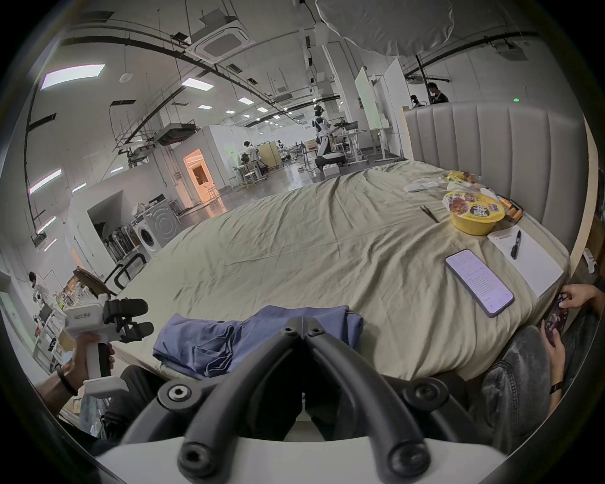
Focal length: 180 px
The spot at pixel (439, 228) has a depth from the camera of 1.3ft.
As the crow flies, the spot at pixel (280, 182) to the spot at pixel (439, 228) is 14.9ft.
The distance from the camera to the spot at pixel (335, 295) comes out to 1.1ft.
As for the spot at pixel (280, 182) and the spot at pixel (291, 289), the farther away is the spot at pixel (280, 182).
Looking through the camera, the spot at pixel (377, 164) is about 10.6ft away.
